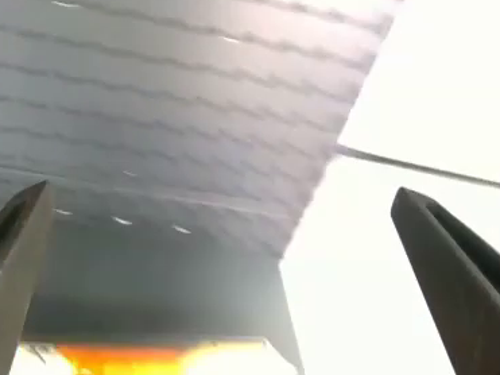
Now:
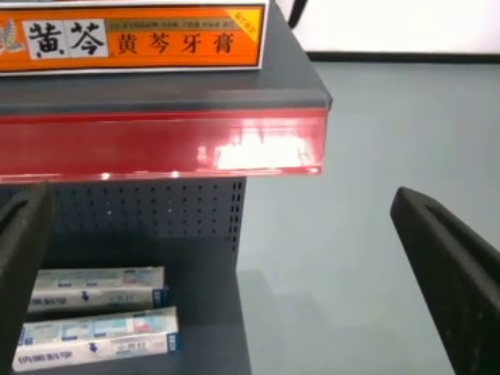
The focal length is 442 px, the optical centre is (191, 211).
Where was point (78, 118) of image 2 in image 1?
out of view
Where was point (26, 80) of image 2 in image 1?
out of view
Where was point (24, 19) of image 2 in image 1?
out of view
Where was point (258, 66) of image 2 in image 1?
out of view
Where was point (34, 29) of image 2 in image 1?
out of view
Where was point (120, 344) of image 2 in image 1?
out of view
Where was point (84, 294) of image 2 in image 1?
out of view
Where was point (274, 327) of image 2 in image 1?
out of view
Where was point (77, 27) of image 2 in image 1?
out of view
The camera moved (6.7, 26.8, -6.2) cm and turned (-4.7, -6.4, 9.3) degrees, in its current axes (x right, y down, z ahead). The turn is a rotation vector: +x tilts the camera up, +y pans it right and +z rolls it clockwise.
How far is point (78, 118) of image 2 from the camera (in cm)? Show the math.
Same point in image 1: out of view, so can't triangulate
Depth ~ 27.2 cm
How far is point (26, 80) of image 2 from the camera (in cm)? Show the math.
Same point in image 1: out of view, so can't triangulate
Depth ~ 29.5 cm
